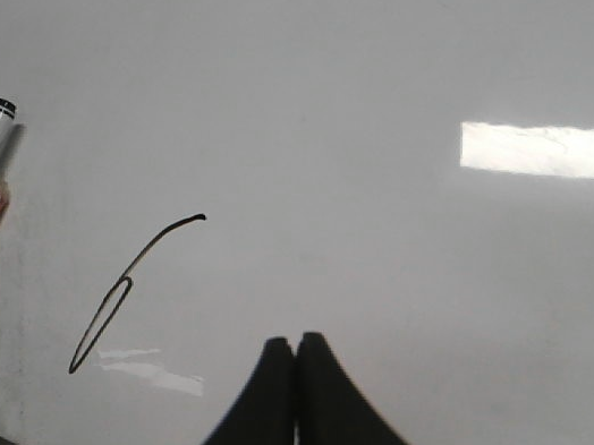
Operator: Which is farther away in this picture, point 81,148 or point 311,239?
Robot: point 81,148
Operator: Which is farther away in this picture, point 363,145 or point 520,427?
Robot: point 363,145
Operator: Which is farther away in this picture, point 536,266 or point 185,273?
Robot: point 185,273
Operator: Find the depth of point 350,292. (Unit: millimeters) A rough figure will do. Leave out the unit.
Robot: 259
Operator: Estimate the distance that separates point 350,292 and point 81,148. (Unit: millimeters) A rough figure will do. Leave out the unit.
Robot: 209
